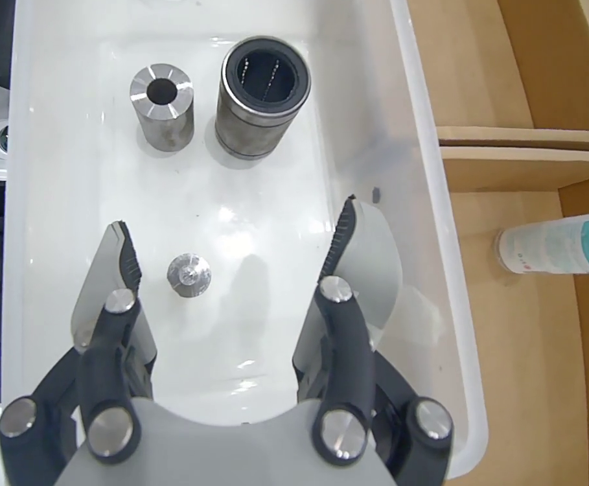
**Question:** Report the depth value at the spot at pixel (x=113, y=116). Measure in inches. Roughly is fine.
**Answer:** 8in

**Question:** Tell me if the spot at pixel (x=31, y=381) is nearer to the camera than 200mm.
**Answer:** yes

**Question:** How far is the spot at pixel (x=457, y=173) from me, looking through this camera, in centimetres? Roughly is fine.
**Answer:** 23cm

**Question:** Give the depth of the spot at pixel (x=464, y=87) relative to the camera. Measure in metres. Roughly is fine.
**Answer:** 0.29m

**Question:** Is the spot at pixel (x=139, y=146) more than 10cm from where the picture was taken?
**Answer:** yes

